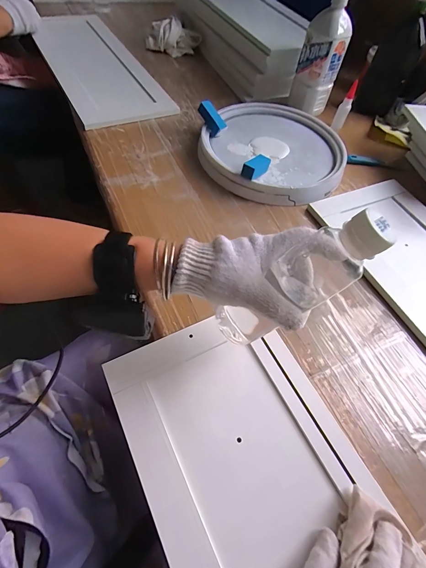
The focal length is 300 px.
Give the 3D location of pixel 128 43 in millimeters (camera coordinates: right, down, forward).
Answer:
(-262, -743, 933)

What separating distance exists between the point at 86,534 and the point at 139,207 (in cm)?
47.1

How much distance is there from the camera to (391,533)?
0.899 feet

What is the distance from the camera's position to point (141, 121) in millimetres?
669

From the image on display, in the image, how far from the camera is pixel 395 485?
0.335 metres

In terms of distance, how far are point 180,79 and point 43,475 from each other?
94.5 cm

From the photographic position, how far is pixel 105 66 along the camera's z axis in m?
0.945

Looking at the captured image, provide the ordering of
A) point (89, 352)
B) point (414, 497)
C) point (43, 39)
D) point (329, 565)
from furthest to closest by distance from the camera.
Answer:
1. point (43, 39)
2. point (89, 352)
3. point (414, 497)
4. point (329, 565)

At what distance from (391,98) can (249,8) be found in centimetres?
69.8

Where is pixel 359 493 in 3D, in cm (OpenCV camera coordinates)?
(14.5, 20.6, 29.8)

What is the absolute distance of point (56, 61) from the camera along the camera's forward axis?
926mm

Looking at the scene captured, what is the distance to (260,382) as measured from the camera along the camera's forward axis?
386 millimetres

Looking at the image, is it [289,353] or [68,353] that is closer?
[289,353]

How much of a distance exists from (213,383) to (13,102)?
0.886 meters

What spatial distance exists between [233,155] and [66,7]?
992mm

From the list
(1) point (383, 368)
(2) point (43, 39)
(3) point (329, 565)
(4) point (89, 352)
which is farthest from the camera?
(2) point (43, 39)

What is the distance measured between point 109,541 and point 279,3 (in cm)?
152.0

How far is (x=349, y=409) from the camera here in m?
0.373

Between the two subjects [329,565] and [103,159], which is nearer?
[329,565]

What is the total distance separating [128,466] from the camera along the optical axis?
43.0cm

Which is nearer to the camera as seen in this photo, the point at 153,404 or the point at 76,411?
the point at 153,404

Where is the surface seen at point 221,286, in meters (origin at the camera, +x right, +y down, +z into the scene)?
(0.007, 0.002, 0.253)

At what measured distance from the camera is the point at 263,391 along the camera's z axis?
384 mm
